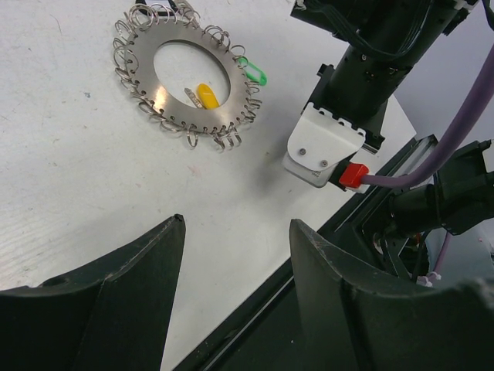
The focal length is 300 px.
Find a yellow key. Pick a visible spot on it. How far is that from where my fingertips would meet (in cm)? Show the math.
Where the fingertips would meet: pixel (235, 224), depth ≈ 14.9 cm
Yellow key: pixel (204, 93), depth ≈ 31.8 cm
Forward = object depth − fingertip depth = 31.8 − 14.9 = 16.9 cm
Right of the fingertips ≈ -3.7 cm
Down from the fingertips ≈ -11.8 cm
Total distance = √(forward² + right² + down²) = √(16.9² + (-3.7)² + (-11.8)²) = 20.9 cm
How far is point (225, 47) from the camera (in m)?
0.36
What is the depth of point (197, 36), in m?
0.34
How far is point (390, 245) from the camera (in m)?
0.42
